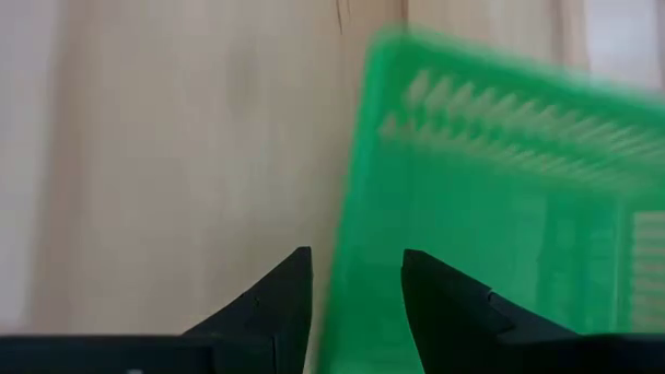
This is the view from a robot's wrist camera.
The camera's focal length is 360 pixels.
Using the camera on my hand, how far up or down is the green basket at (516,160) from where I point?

up by 1.4 cm

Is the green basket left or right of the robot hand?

right

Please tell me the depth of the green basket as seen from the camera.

~16.5 cm

